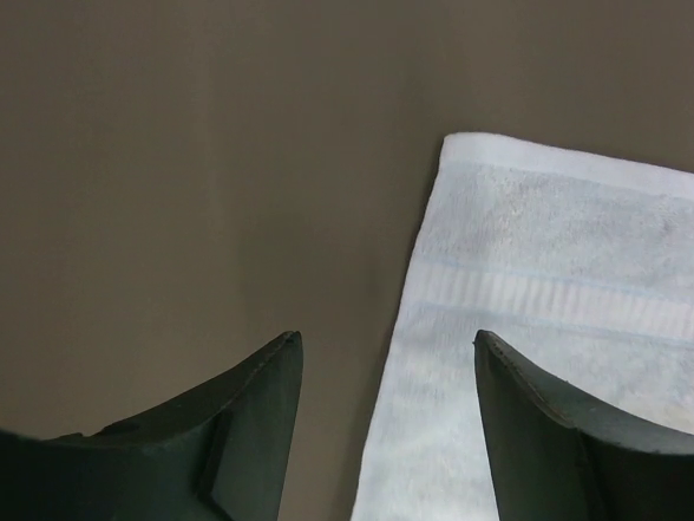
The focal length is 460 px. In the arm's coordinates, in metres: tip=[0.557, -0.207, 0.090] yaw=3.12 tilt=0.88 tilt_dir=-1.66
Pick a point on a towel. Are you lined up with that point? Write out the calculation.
Towel: pixel (609, 266)
Going straight down, the gripper lands at: (377, 327)
Gap right in the image ≈ 0.109 m
Gap up in the image ≈ 0.027 m
Image right, in the arm's axes = (cos(yaw), sin(yaw)) = (cos(3.12), sin(3.12)) = (-1.000, 0.022)
Image up, in the arm's axes = (-sin(yaw), cos(yaw)) = (-0.022, -1.000)
Move = gap right · image right + gap up · image up = 0.109 · (-1.000, 0.022) + 0.027 · (-0.022, -1.000) = (-0.110, -0.025) m
Target = tip + move = (0.557, -0.207) + (-0.110, -0.025) = (0.447, -0.232) m
Distance to move = √((-0.110)² + (-0.025)²) = 0.113 m
Lined up (within 0.02 m)? 0.113 ≥ 0.02, so no
